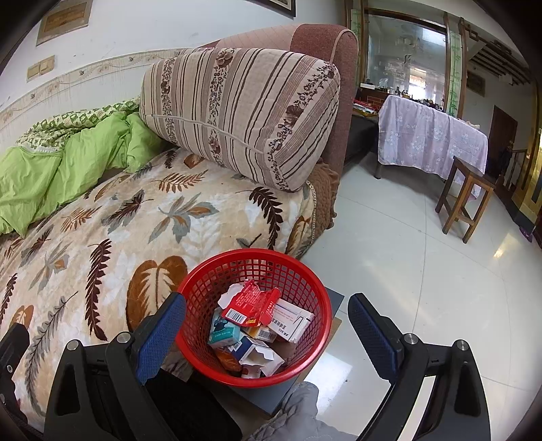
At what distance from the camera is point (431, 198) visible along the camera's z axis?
1430mm

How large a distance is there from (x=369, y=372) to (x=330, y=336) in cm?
26.5

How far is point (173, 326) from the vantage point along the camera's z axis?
0.296 feet

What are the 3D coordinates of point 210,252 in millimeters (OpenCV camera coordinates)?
(-99, 31, 352)

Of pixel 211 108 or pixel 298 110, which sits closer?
pixel 298 110

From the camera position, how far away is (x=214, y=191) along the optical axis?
19.45 inches

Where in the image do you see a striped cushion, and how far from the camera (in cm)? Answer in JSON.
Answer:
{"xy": [237, 112], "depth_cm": 42.4}

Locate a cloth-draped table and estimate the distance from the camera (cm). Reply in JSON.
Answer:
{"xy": [430, 135], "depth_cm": 111.8}

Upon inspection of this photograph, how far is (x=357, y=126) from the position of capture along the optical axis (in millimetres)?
1556

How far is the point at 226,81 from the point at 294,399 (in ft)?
2.308

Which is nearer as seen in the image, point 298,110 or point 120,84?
point 298,110

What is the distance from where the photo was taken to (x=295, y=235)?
1.744 ft

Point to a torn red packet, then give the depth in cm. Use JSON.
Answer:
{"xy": [252, 303], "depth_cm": 33.7}

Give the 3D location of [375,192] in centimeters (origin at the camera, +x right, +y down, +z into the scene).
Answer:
(83.4, -32.0, 142.3)

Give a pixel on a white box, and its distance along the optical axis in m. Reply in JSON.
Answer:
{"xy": [291, 320], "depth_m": 0.285}

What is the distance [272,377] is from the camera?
0.182 m

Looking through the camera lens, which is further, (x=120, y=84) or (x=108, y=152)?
(x=120, y=84)

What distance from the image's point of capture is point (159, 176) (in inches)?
23.15

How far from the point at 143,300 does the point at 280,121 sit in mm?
404

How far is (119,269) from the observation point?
294 mm

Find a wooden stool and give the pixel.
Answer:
[465,200]

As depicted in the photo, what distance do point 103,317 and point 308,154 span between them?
48.3cm
